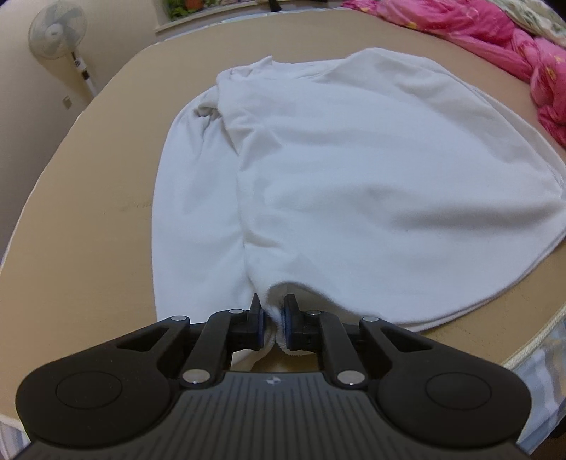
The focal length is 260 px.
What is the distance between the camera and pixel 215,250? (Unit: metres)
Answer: ~0.212 m
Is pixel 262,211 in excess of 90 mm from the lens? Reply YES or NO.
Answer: YES
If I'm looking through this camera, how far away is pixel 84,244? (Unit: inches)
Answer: ~9.9 in
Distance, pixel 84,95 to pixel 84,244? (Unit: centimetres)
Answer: ~189.6 cm
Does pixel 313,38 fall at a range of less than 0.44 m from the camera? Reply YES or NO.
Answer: NO
